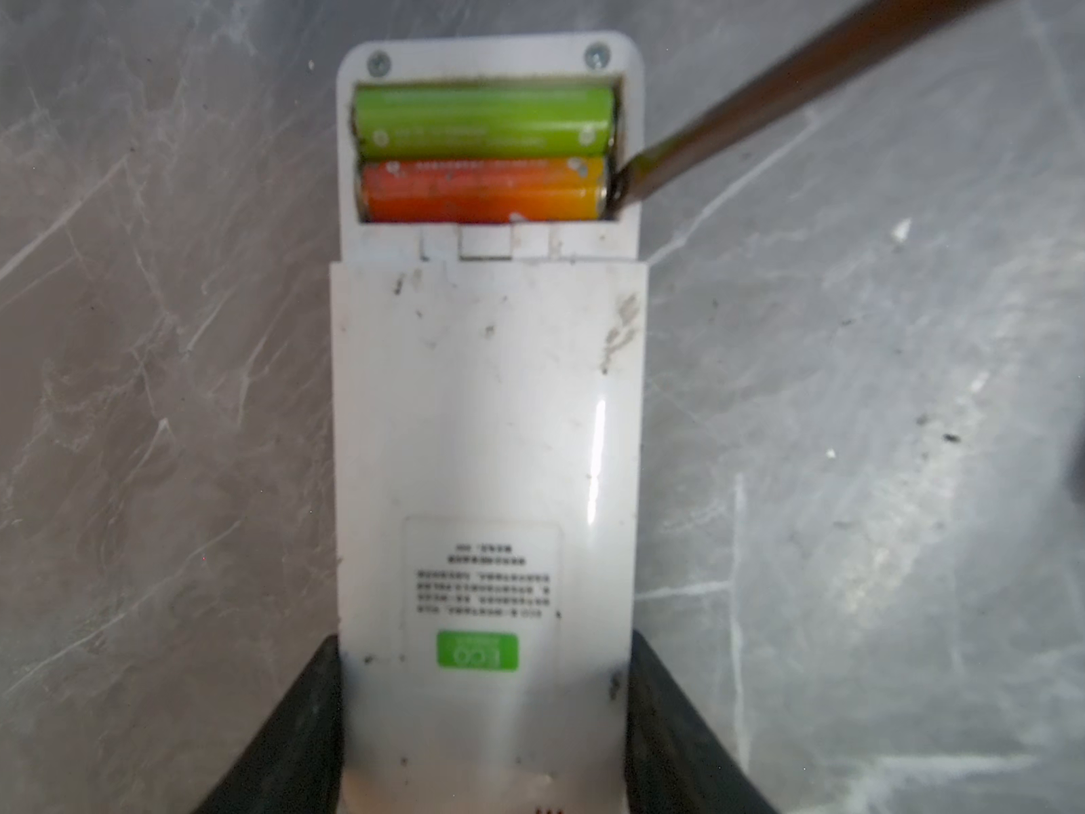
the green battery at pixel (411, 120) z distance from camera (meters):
0.078
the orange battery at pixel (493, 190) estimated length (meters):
0.043
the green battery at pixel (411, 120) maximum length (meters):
0.044
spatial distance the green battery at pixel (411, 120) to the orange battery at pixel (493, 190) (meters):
0.018
